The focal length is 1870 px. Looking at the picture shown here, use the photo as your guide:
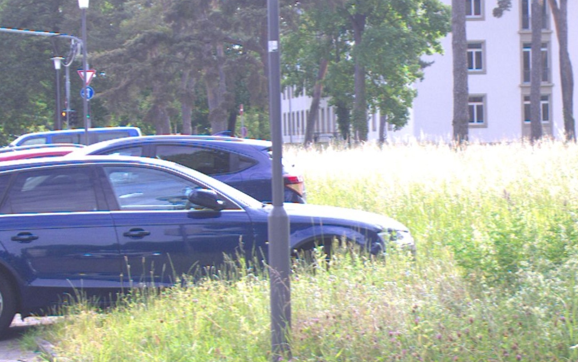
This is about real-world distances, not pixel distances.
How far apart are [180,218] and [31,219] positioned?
1184 mm

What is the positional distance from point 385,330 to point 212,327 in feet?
6.55

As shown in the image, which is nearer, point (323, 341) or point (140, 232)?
point (323, 341)

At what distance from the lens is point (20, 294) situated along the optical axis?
1474 centimetres

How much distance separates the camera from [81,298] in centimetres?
1471

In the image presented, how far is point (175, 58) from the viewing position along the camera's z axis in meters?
73.0

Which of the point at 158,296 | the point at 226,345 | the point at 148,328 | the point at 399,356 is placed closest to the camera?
the point at 399,356

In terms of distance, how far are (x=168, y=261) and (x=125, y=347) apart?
117 inches

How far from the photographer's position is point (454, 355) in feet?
29.6

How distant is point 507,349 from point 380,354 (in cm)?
93

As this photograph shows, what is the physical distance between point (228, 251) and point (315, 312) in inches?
161

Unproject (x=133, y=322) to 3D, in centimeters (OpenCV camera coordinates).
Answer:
(-107, 98, 1293)

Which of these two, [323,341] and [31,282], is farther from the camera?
[31,282]

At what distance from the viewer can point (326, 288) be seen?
11.3m

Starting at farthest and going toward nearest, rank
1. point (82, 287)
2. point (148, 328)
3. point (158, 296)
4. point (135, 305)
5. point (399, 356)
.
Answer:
1. point (82, 287)
2. point (135, 305)
3. point (158, 296)
4. point (148, 328)
5. point (399, 356)

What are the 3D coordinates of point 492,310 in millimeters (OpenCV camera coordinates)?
(976, 615, 8975)

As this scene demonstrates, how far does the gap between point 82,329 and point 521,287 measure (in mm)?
3997

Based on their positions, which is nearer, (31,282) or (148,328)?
(148,328)

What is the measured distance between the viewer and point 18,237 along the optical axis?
14782 millimetres

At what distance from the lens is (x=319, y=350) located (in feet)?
32.7

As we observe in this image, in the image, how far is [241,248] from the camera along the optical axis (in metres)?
14.9

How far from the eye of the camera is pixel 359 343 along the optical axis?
31.7 ft

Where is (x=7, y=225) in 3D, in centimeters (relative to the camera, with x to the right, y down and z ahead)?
(-222, 35, 1476)
